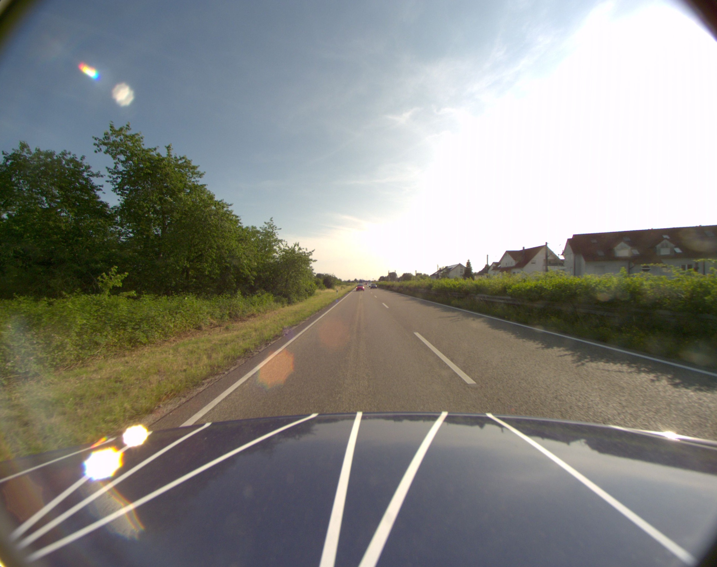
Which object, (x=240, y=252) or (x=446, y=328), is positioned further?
(x=240, y=252)

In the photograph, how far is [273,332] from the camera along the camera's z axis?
8.89 meters

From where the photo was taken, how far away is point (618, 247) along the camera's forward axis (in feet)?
143

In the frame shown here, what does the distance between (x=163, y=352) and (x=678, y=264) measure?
6664 cm

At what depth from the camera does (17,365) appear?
5250mm

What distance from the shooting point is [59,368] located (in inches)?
229

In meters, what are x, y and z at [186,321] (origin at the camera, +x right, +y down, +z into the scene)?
(-7.17, 1.42, 10.39)

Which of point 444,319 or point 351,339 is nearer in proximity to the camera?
point 351,339

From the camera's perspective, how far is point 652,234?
44.7 meters

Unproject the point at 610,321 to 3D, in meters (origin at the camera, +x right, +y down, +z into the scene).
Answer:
(6.43, 0.89, 6.45)

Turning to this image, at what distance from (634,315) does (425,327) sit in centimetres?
529

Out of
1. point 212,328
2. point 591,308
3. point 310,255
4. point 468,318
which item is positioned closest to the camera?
point 591,308

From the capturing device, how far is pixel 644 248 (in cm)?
4324

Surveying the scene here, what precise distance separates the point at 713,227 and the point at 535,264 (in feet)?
87.2

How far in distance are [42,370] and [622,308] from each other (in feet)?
44.4

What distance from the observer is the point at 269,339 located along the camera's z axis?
25.4 ft

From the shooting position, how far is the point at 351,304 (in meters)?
20.4

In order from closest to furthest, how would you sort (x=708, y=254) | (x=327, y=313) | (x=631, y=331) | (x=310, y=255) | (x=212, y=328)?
1. (x=631, y=331)
2. (x=212, y=328)
3. (x=327, y=313)
4. (x=310, y=255)
5. (x=708, y=254)

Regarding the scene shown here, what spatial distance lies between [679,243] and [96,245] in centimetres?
7371

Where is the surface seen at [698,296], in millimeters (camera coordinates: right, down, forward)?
(6603, 194, 4916)

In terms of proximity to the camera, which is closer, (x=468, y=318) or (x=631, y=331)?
(x=631, y=331)

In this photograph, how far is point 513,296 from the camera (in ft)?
34.0

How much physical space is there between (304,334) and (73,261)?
49.7ft
